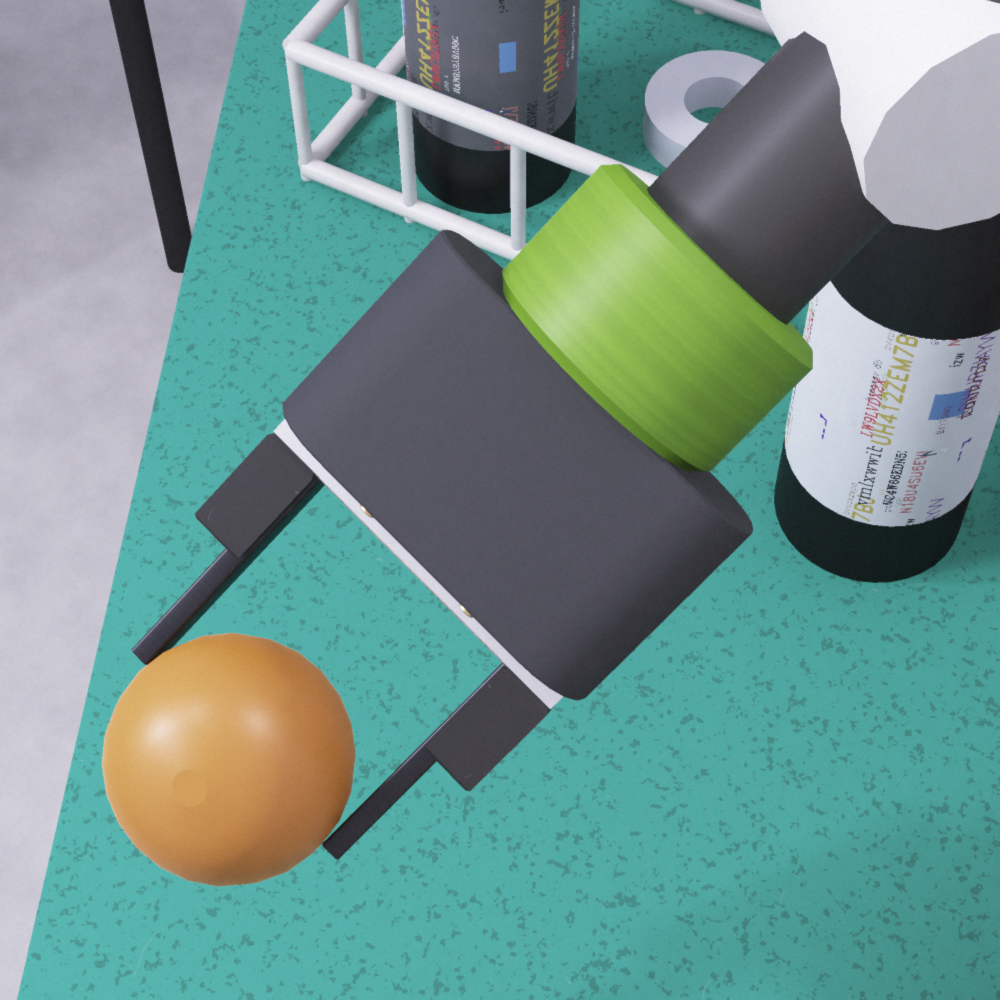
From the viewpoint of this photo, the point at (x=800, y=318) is 33 inches away.
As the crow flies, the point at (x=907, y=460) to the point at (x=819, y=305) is 3 inches.
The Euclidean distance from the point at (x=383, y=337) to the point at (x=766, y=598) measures 13 inches.
